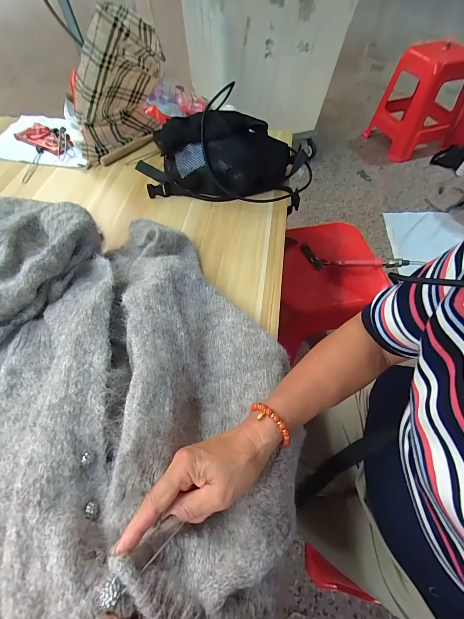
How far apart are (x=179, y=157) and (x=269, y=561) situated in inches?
24.80

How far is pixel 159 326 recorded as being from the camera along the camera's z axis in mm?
372

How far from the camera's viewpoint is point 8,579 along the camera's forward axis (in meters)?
0.248

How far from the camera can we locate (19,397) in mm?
393

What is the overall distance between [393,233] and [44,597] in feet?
5.846

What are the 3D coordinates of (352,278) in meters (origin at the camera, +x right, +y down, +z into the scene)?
(0.323, -0.083, 0.794)

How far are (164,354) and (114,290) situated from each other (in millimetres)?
119

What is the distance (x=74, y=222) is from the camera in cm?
45.1

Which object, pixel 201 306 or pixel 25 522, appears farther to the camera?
pixel 201 306

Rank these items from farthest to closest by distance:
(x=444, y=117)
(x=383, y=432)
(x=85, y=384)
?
(x=444, y=117)
(x=383, y=432)
(x=85, y=384)

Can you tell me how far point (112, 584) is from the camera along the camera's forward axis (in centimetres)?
23.9

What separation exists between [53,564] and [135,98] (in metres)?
0.878

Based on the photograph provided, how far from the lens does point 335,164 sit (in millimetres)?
1961

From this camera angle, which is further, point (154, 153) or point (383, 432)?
point (154, 153)

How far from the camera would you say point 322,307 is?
0.746m

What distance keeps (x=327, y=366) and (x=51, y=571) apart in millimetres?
317

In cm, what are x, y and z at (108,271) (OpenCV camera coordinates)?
(-17.0, -5.2, 41.0)

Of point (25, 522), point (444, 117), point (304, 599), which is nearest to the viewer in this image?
point (25, 522)

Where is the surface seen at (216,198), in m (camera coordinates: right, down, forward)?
(-0.032, -0.234, 0.626)

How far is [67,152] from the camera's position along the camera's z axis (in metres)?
0.722

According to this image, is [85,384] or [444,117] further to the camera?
[444,117]

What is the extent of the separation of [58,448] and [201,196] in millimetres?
518

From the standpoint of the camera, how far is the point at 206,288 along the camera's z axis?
457mm
